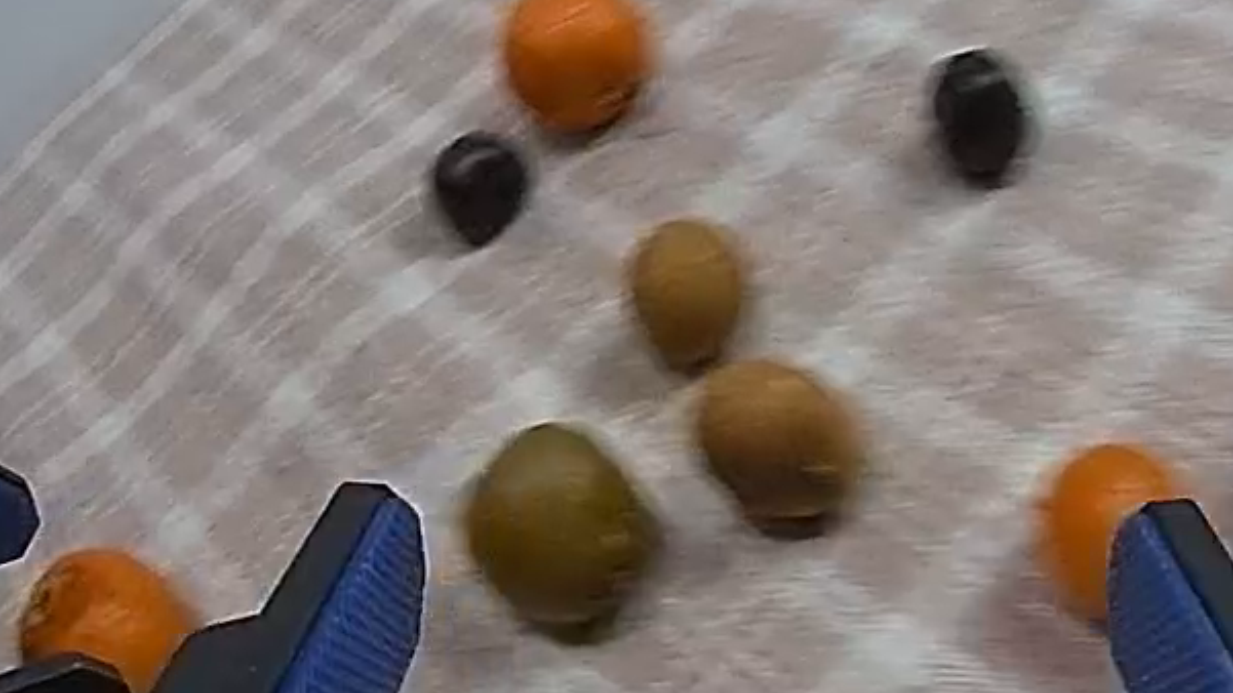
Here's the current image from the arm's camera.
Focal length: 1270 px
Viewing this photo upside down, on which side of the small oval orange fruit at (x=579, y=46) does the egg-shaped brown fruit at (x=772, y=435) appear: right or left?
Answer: left
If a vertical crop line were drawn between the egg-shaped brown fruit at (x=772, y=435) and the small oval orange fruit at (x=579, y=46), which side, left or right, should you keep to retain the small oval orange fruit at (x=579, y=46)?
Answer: left
